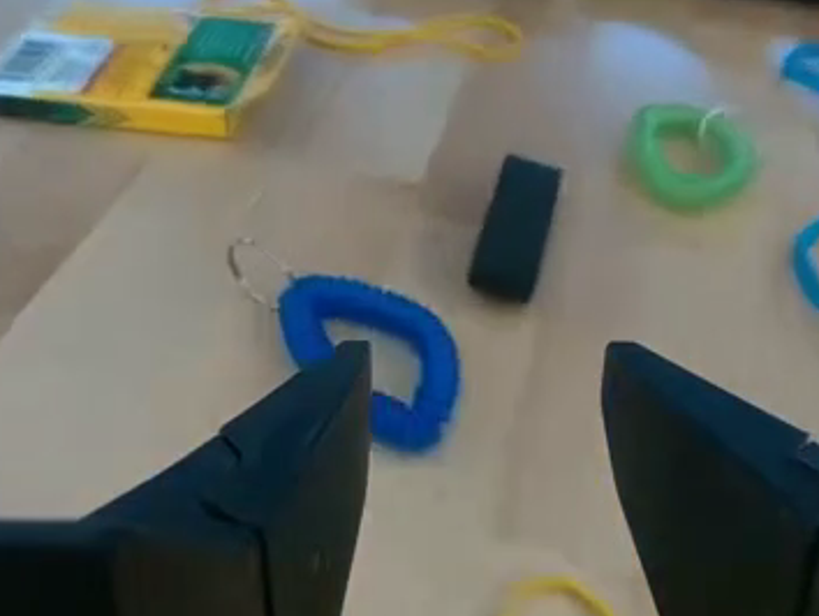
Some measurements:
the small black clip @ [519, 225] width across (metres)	0.020
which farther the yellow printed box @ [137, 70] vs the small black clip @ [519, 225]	yellow printed box
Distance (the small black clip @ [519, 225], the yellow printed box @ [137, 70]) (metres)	0.160
